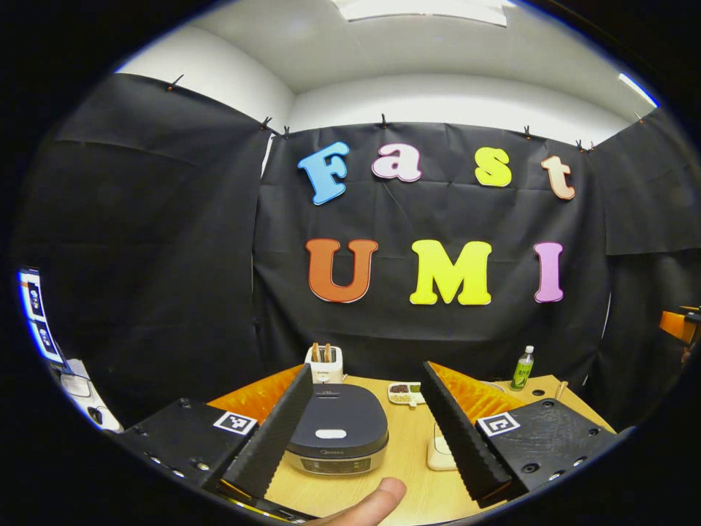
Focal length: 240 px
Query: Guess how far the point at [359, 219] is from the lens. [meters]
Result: About 1.003 meters from the camera.
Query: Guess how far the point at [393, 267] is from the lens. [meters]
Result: About 0.953 meters from the camera.
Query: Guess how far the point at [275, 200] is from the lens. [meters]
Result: About 1.051 meters from the camera.
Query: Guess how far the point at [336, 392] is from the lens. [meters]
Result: About 0.467 meters from the camera.
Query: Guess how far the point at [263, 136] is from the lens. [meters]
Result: About 1.011 meters from the camera.
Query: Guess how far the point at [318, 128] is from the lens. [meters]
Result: About 1.095 meters from the camera.
